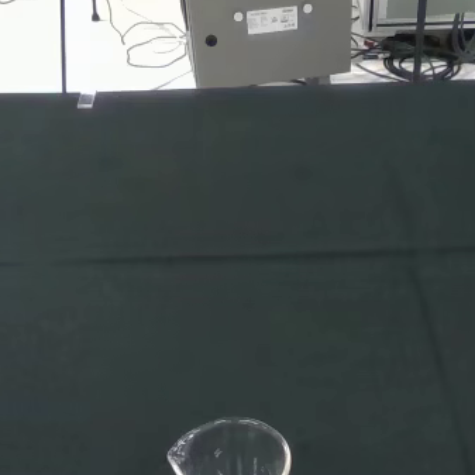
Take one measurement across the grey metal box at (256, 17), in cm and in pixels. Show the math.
Physical size ≈ 38.6 cm
Endpoints: (186, 21), (349, 12)
Apparent size = √((349 - 186)² + (21 - 12)²) = 163 px
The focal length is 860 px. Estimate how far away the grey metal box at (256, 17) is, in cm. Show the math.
Depth = focal length × physical size / apparent size = 860 × 38.6 / 163 = 203.7 cm
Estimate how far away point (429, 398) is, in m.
0.66
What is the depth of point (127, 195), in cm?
87.6
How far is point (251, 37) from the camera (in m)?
2.06
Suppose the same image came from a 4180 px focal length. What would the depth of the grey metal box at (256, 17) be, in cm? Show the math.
Depth = focal length × physical size / apparent size = 4180 × 38.6 / 163 = 989.9 cm
